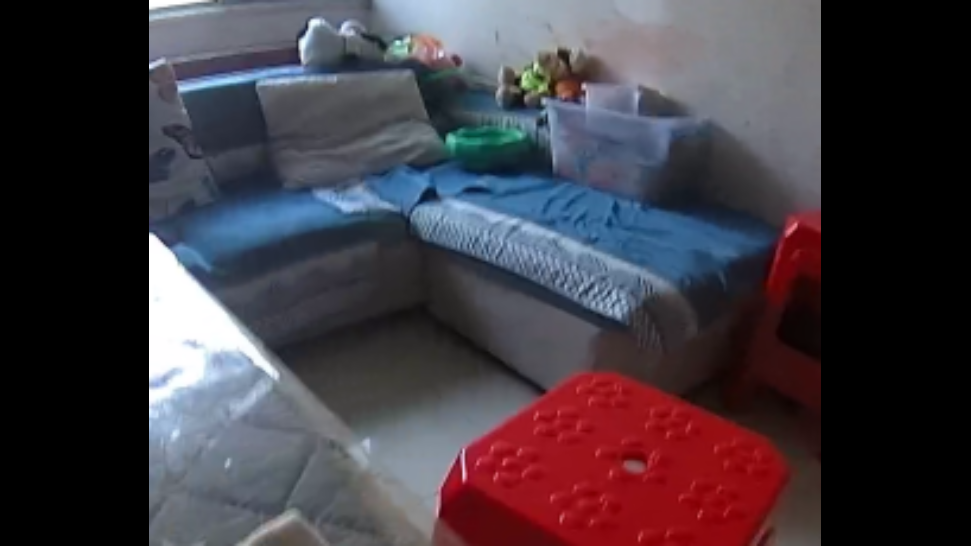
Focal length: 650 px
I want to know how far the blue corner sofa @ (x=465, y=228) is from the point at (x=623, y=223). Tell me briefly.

They're about 0.39 m apart.

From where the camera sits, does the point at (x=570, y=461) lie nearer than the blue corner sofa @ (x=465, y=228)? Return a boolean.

true

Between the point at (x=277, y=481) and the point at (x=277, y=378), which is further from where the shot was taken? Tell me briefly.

The point at (x=277, y=378), it's more distant.

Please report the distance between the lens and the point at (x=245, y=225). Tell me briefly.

Estimated at 1.64 m.

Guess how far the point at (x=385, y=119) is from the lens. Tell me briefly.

That's 2.19 m.

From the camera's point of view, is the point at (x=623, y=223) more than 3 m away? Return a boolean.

false

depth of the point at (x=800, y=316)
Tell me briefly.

I'd estimate 1.42 m.

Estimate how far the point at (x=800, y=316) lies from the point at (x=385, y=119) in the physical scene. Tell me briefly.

Somewhere around 1.46 m.

